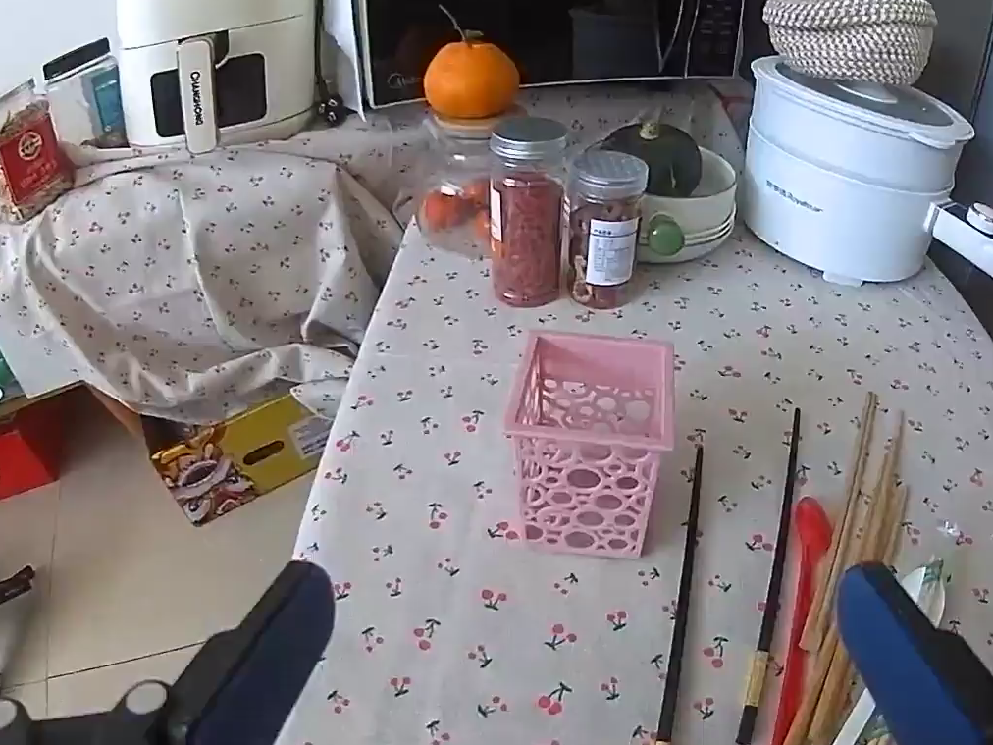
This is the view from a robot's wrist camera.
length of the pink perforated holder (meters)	0.12
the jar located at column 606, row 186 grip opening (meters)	0.06
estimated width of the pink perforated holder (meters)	0.07
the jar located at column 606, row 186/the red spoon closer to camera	red spoon
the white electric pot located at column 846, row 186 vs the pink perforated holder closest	pink perforated holder
